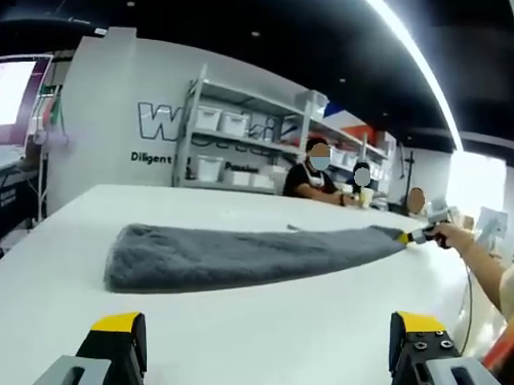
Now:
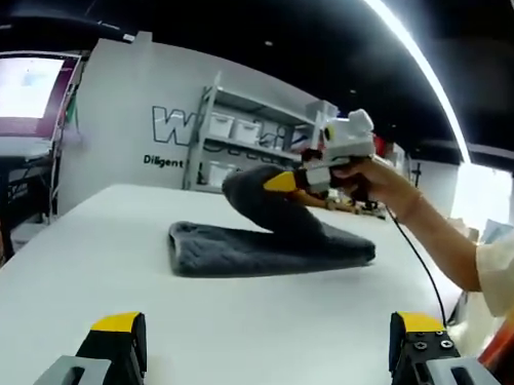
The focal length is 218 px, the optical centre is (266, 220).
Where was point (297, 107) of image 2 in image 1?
[285, 97]
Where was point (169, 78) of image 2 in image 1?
[155, 73]
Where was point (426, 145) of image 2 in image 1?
[418, 133]
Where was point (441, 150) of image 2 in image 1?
[434, 138]
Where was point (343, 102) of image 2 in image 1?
[332, 91]
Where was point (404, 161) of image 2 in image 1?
[396, 150]
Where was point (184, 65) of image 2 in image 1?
[169, 59]
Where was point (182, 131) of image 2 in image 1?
[169, 127]
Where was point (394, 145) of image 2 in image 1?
[385, 133]
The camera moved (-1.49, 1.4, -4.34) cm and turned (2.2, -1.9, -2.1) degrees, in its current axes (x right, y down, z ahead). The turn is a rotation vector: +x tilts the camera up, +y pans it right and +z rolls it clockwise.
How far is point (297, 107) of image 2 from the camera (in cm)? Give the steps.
Match in image 1: (285, 97)
Lens distortion: too large to triangulate
Depth ≈ 326.0 cm
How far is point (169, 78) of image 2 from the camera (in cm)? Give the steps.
Match in image 1: (155, 73)
Lens distortion: too large to triangulate
Depth ≈ 217.2 cm
